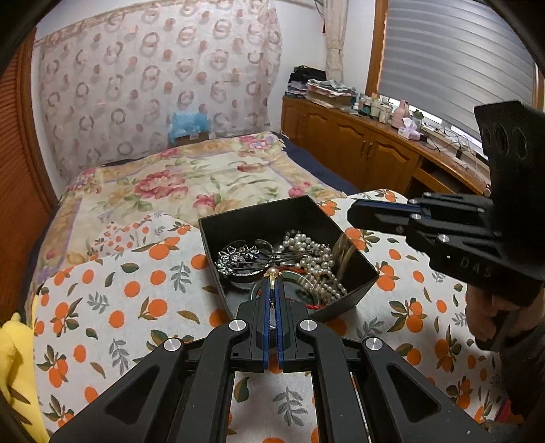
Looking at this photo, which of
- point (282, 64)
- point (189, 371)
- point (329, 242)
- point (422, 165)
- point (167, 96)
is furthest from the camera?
point (282, 64)

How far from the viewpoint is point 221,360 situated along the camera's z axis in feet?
0.195

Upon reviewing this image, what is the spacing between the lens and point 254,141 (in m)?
1.254

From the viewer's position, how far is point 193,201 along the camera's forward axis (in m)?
0.766

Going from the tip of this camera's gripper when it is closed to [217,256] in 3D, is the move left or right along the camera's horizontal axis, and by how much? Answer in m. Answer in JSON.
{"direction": "left", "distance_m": 0.059}

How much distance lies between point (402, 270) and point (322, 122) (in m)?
1.654

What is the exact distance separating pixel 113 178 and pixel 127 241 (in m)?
0.637

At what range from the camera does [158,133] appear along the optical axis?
1.529 meters

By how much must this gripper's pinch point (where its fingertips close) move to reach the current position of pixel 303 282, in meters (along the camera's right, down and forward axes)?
(0.032, 0.018, 0.084)

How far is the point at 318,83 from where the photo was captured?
1.392 m

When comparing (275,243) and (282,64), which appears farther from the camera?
(282,64)

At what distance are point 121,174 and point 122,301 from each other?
1076 mm

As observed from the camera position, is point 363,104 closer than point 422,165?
No

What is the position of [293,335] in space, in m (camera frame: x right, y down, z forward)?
(0.008, 0.042, 0.077)

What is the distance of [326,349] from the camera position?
0.211 ft

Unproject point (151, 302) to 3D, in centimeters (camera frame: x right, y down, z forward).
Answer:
(-12.5, 7.3, 18.1)

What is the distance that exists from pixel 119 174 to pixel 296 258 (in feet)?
3.804

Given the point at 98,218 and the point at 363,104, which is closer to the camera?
the point at 98,218

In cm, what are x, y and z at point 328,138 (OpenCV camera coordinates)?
(45.9, -77.6, 157.2)

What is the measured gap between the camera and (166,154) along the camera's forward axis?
3.496 feet

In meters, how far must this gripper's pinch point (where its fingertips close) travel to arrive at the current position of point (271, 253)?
0.098

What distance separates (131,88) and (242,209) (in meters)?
1.861

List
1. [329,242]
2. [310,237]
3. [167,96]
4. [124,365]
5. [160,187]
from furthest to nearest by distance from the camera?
[167,96] → [160,187] → [310,237] → [329,242] → [124,365]

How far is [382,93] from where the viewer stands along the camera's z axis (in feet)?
4.531

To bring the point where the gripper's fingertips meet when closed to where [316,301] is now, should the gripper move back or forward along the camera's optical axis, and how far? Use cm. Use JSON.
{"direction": "forward", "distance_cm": 6.9}

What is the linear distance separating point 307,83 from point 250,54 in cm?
59.9

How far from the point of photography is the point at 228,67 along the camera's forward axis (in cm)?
142.3
